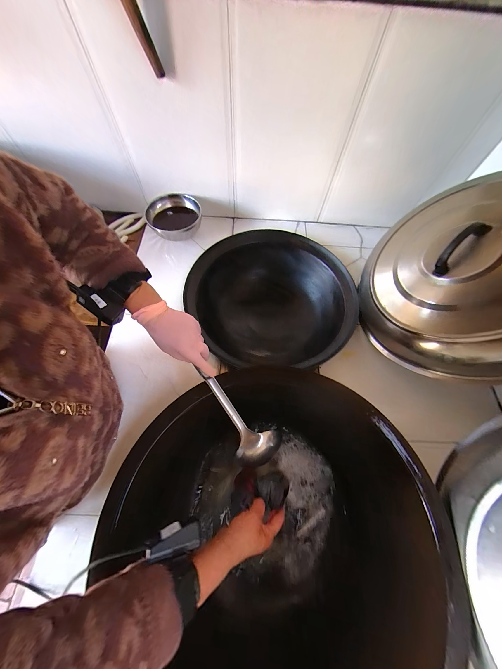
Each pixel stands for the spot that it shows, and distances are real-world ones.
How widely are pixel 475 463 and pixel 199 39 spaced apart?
962mm

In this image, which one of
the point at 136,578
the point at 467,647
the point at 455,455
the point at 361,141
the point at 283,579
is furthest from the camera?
the point at 361,141

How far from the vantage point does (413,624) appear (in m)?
0.380

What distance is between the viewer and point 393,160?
2.400 ft

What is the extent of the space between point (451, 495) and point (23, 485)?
0.564 m

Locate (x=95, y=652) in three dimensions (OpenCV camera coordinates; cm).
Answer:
(-14.7, 30.1, 21.1)

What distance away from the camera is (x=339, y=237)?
0.761 meters

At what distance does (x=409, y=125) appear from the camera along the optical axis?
0.656 meters

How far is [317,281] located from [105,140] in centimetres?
69.1

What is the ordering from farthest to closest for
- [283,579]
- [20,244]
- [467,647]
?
[283,579], [467,647], [20,244]

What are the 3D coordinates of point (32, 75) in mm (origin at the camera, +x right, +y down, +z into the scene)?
(-487, -576, 496)

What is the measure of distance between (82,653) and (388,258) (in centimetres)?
76.1

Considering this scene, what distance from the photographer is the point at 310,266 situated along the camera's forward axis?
0.718 meters

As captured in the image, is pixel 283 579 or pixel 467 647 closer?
pixel 467 647

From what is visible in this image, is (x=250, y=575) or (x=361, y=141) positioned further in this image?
(x=361, y=141)

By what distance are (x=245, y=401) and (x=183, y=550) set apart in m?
0.289

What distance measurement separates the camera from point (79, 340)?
23.7cm

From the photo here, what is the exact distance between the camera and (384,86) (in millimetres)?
539

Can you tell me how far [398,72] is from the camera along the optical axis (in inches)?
20.58

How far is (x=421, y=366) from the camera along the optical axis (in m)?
0.485

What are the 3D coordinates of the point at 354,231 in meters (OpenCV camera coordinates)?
(0.352, -0.351, 0.757)

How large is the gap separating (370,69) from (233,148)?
32.5cm

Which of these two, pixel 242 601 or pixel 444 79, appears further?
pixel 444 79
